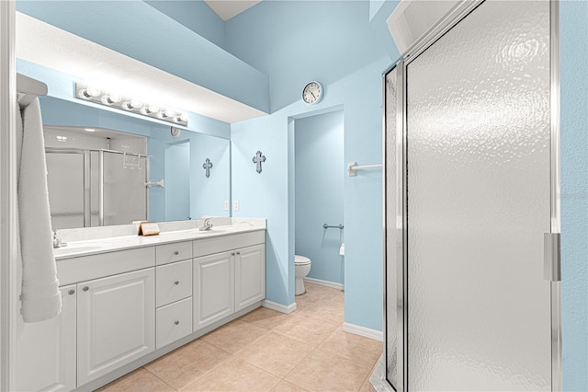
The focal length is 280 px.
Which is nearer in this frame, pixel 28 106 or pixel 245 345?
pixel 28 106

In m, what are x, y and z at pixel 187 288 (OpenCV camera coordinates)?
(-0.83, 0.72, 2.18)

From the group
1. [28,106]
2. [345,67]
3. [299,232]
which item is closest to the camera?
[28,106]

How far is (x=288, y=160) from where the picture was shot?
286cm

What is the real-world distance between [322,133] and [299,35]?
129cm

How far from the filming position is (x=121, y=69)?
198 cm

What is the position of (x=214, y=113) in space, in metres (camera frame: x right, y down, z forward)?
(-0.83, -0.86, 2.94)

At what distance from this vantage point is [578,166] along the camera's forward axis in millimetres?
777

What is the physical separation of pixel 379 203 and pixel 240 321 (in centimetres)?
169

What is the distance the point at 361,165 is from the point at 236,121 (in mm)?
1592

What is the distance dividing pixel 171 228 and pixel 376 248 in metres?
1.89

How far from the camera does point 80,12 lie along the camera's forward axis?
1.58 m

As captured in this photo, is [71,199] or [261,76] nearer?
[71,199]

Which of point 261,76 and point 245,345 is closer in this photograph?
point 245,345

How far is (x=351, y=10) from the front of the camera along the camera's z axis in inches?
97.5

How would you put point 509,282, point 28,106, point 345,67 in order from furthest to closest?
point 345,67, point 509,282, point 28,106

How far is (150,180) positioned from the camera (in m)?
2.49

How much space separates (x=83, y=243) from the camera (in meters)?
1.94

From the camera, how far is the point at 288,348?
2166 mm

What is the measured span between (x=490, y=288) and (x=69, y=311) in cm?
199

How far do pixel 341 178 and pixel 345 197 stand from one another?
3.99ft

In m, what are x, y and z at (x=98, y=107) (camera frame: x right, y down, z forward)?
(-1.50, -0.68, 2.15)

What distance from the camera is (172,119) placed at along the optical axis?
268 centimetres
